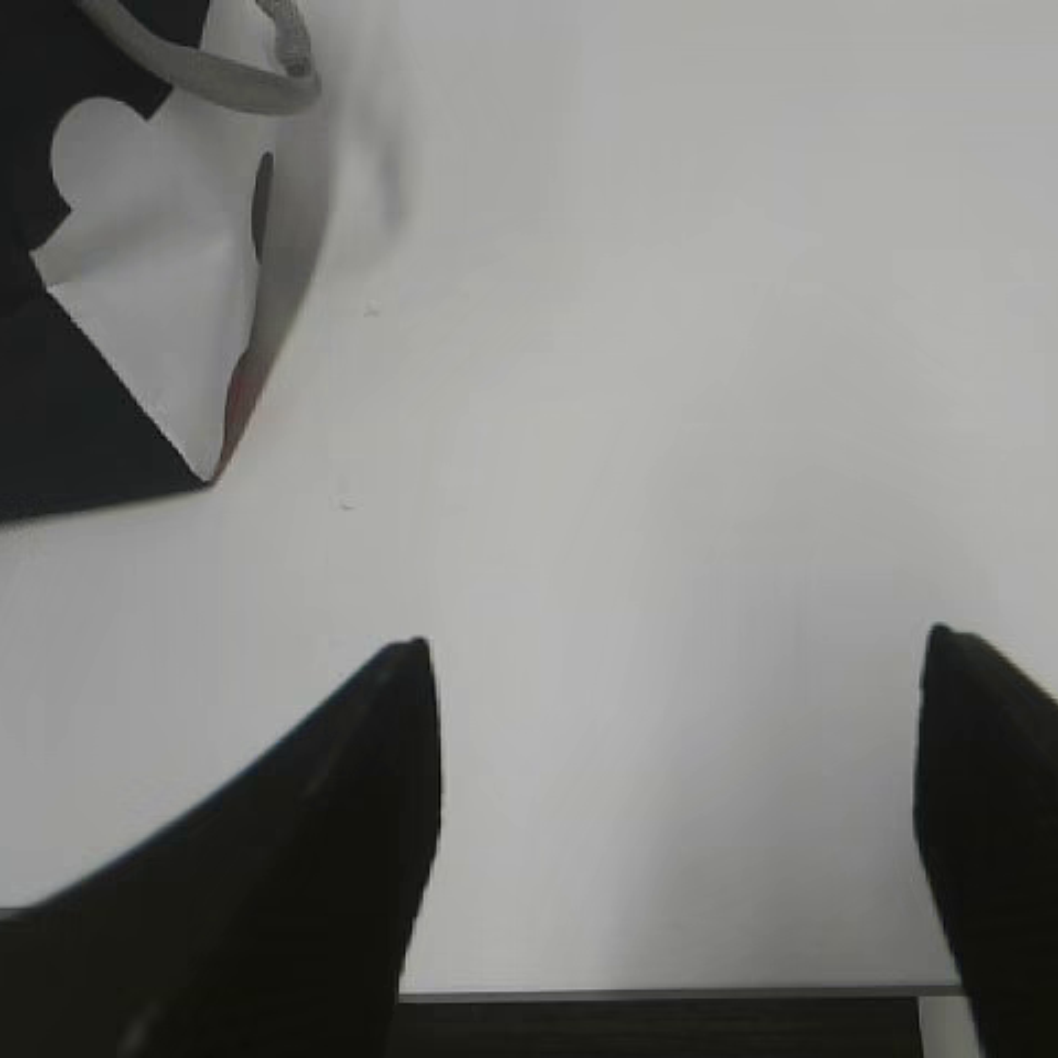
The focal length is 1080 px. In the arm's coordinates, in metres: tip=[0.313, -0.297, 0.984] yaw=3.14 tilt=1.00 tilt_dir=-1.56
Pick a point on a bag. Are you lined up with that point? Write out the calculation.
Bag: pixel (124, 142)
Spot straight below the gripper: (690, 1001)
Error right in the picture ≈ -0.176 m
Error up in the picture ≈ 0.247 m
Picture right, in the arm's axes = (cos(yaw), sin(yaw)) = (cos(3.14), sin(3.14)) = (-1.000, 0.002)
Picture up, in the arm's axes = (-sin(yaw), cos(yaw)) = (-0.002, -1.000)
Move = error right * picture right + error up * picture up = -0.176 * (-1.000, 0.002) + 0.247 * (-0.002, -1.000) = (0.176, -0.247) m
New position = tip + move = (0.313, -0.297) + (0.176, -0.247) = (0.489, -0.544) m
Length of the move = sqrt(0.176^2 + (-0.247)^2) = 0.303 m
Lined up (within 0.02 m)? 0.303 >= 0.02, so no
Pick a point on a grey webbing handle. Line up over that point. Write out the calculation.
Grey webbing handle: pixel (247, 89)
Spot straight below the gripper: (690, 1001)
Error right in the picture ≈ -0.140 m
Error up in the picture ≈ 0.272 m
Picture right, in the arm's axes = (cos(yaw), sin(yaw)) = (cos(3.14), sin(3.14)) = (-1.000, 0.002)
Picture up, in the arm's axes = (-sin(yaw), cos(yaw)) = (-0.002, -1.000)
Move = error right * picture right + error up * picture up = -0.140 * (-1.000, 0.002) + 0.272 * (-0.002, -1.000) = (0.139, -0.272) m
New position = tip + move = (0.313, -0.297) + (0.139, -0.272) = (0.452, -0.569) m
Length of the move = sqrt(0.139^2 + (-0.272)^2) = 0.305 m
Lined up already (within 0.02 m)? 0.305 >= 0.02, so no
